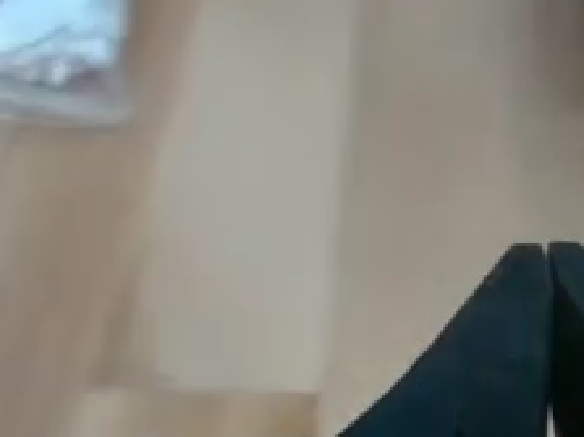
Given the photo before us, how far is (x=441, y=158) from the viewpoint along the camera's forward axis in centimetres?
20.5

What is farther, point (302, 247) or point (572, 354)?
point (302, 247)

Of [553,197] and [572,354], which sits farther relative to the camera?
[553,197]

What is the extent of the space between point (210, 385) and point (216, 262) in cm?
2.9

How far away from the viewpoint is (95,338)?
183mm

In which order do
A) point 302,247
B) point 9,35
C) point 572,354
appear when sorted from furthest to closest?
1. point 9,35
2. point 302,247
3. point 572,354

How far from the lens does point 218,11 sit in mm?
247

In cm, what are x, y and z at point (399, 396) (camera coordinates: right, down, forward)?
(0.8, 1.4, 6.6)

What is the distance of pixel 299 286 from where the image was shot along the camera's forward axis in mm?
186

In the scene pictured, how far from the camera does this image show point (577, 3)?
9.38 inches

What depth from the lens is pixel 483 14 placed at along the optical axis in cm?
23.9

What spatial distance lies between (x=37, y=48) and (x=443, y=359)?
0.171m

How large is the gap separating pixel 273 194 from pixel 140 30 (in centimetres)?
7.3

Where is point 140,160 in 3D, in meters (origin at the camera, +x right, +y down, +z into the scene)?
(-0.035, -0.014, 0.213)

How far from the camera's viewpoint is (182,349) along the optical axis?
0.180m

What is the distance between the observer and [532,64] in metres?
0.224

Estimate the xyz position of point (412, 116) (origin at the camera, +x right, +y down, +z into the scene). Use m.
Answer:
(0.031, -0.026, 0.215)

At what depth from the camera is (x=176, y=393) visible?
0.174 metres

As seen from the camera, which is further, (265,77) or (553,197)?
(265,77)

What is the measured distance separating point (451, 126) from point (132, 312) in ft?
0.283

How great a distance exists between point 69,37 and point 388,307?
10.4cm

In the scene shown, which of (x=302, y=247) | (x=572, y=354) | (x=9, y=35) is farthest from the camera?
(x=9, y=35)

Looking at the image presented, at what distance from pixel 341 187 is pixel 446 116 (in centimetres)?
3.5
